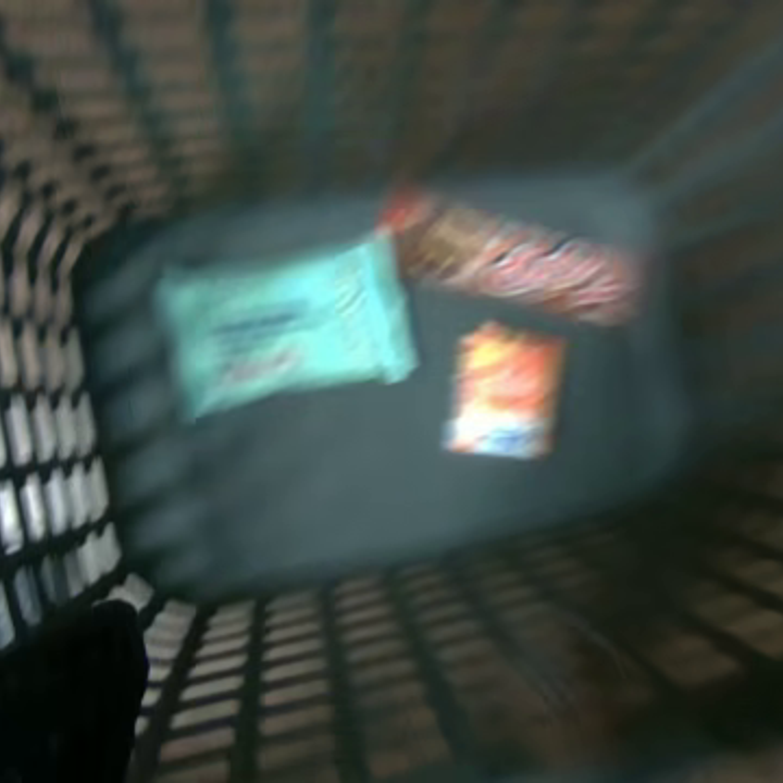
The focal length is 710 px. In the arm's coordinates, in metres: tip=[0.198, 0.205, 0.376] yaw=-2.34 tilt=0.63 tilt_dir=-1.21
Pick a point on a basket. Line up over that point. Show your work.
Basket: at (22, 138)
Going straight down, the gripper lands at: (305, 502)
Error right in the image: about -0.126 m
Error up in the image: about 0.153 m
Image right, in the arm's axes = (cos(yaw), sin(yaw)) = (cos(-2.34), sin(-2.34)) = (-0.696, -0.718)
Image up, in the arm's axes = (-sin(yaw), cos(yaw)) = (0.718, -0.696)
Move = error right * image right + error up * image up = -0.126 * (-0.696, -0.718) + 0.153 * (0.718, -0.696) = (0.198, -0.016) m
Goal = tip + move = (0.198, 0.205) + (0.198, -0.016) = (0.396, 0.189) m
Distance to move = sqrt(0.198^2 + (-0.016)^2) = 0.199 m
Lined up before the move (within 0.02 m)? 0.199 >= 0.02, so no
